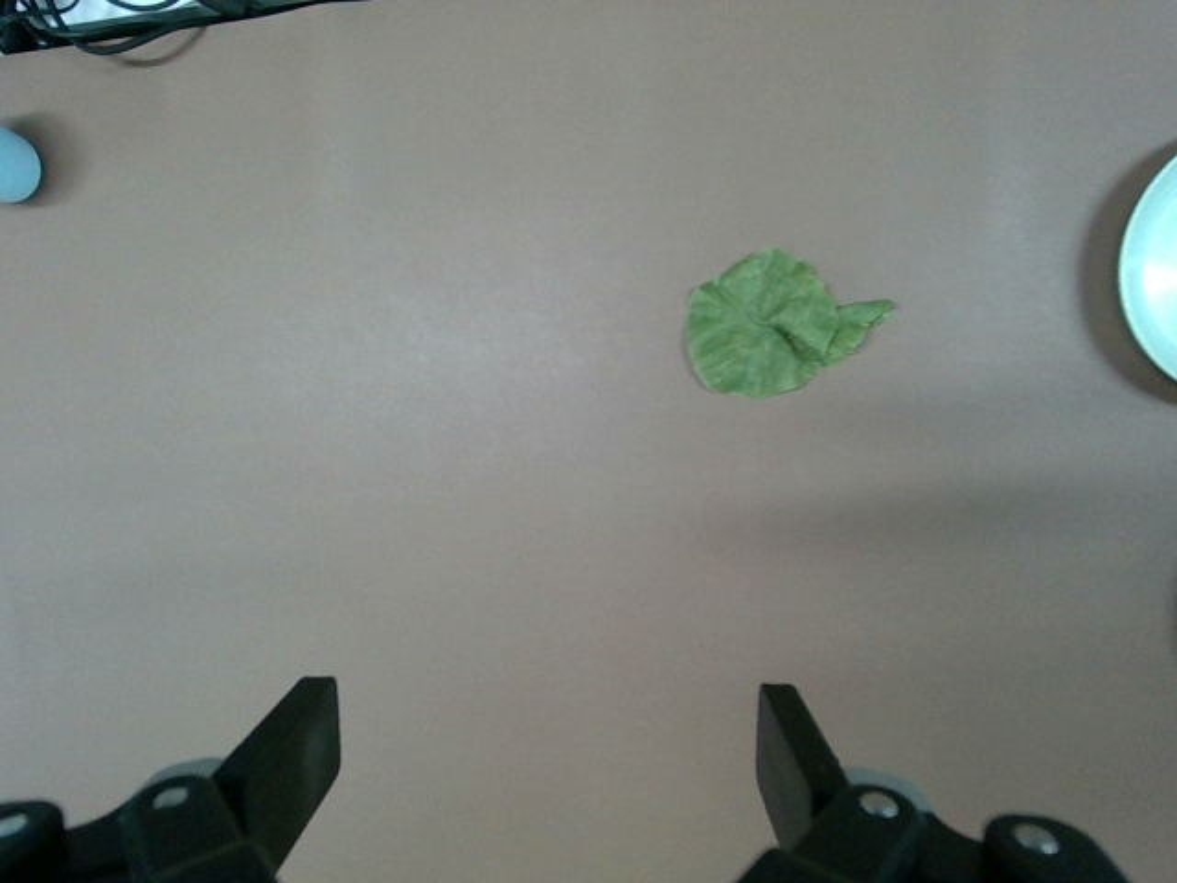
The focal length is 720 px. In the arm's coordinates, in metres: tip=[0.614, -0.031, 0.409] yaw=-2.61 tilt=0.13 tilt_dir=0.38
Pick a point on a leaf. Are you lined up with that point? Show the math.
Leaf: pixel (765, 326)
Where the gripper would land: (646, 490)
Offset right in the picture ≈ 0.093 m
Offset up in the picture ≈ 0.127 m
Picture right, in the arm's axes = (cos(yaw), sin(yaw)) = (cos(-2.61), sin(-2.61)) = (-0.862, -0.507)
Picture up, in the arm's axes = (-sin(yaw), cos(yaw)) = (0.507, -0.862)
Move = offset right * picture right + offset up * picture up = 0.093 * (-0.862, -0.507) + 0.127 * (0.507, -0.862) = (-0.016, -0.157) m
New position = tip + move = (0.614, -0.031) + (-0.016, -0.157) = (0.598, -0.188) m
Length of the move = sqrt((-0.016)^2 + (-0.157)^2) = 0.158 m
Lined up (within 0.02 m)? 0.158 >= 0.02, so no
